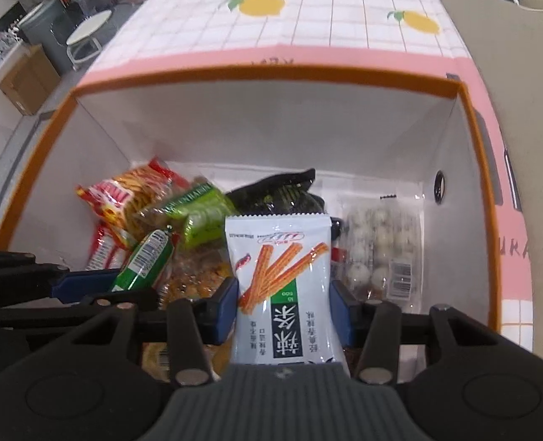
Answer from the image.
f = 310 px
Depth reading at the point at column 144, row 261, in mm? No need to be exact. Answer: 180 millimetres
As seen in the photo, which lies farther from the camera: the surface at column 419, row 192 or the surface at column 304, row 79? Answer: the surface at column 419, row 192
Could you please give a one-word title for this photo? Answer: Snacks
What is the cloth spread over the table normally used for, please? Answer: Covering and protecting a table
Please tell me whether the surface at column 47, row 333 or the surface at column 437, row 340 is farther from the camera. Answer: the surface at column 47, row 333
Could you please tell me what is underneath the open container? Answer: A patterned cloth with a pink border is under the container.
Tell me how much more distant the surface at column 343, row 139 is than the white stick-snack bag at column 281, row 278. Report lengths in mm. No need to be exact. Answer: 68 millimetres
